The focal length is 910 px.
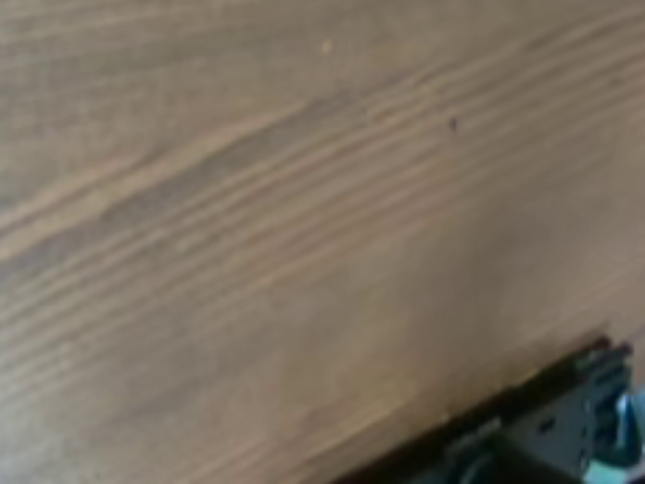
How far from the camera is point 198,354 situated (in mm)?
405

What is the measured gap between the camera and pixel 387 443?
0.512 m

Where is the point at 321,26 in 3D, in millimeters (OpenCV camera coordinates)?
(-2, -93, 406)

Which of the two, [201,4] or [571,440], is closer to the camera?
[201,4]

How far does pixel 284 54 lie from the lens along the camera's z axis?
39.7 cm

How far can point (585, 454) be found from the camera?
1.964 ft

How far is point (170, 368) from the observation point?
396 mm

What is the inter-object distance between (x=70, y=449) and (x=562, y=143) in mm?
325

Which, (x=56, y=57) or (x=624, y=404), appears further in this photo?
(x=624, y=404)

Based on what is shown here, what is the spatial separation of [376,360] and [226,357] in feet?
0.326

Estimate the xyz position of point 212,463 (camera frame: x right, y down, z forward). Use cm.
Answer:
(-5.2, 10.5, 42.7)

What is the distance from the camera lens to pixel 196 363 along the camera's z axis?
0.405m

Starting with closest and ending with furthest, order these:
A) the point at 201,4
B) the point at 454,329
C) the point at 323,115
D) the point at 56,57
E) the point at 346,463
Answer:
the point at 56,57 < the point at 201,4 < the point at 323,115 < the point at 346,463 < the point at 454,329

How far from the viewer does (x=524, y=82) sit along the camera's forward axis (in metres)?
0.510

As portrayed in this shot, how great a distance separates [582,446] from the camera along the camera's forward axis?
1.949ft

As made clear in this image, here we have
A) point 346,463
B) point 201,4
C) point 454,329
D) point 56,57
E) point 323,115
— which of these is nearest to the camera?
point 56,57

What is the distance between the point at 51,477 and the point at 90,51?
0.580ft

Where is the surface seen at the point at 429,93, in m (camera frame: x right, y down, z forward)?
(0.048, -0.071, 0.463)

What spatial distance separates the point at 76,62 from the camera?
0.330 meters

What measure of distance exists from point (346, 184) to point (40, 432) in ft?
0.601

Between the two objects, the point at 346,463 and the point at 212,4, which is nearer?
the point at 212,4

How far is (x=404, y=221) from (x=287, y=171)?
84 millimetres

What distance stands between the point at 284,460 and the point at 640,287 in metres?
0.293
